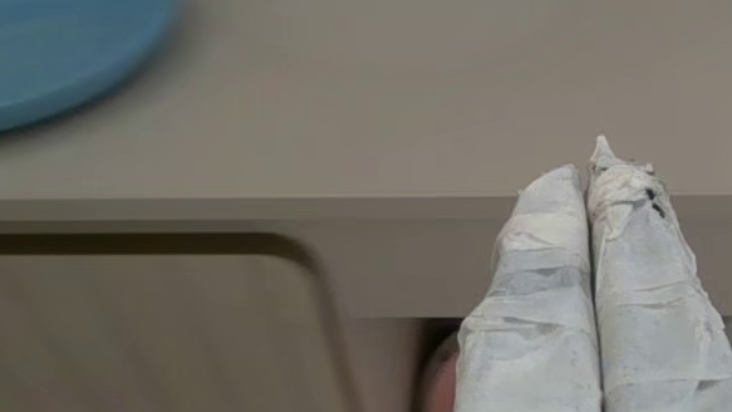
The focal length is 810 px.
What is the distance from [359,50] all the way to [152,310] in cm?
18.5

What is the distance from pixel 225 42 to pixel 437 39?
127 mm

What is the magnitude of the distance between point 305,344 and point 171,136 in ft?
0.435

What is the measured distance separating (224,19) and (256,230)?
0.171 meters

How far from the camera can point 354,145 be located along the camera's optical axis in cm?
42.5

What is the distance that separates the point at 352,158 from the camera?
0.417 metres

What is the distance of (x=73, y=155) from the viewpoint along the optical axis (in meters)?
0.450

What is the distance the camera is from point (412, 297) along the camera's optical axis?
439 mm

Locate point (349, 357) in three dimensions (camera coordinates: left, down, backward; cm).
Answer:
(0.8, 8.9, -48.6)

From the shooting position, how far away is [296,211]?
407mm

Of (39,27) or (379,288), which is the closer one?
(379,288)

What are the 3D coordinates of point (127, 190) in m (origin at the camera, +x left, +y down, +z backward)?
(0.113, -0.007, -0.424)

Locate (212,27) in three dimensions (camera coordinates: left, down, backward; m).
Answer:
(0.090, -0.109, -0.526)

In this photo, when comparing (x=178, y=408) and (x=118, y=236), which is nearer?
(x=118, y=236)

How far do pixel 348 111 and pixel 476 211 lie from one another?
0.099 m

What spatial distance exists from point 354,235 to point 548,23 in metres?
0.185

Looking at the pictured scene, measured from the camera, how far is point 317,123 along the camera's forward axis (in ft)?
1.448

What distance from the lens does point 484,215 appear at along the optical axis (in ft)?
1.281

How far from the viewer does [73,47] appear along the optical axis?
517mm

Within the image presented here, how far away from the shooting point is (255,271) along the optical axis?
1.409 feet

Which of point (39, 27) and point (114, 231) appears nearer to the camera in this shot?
point (114, 231)
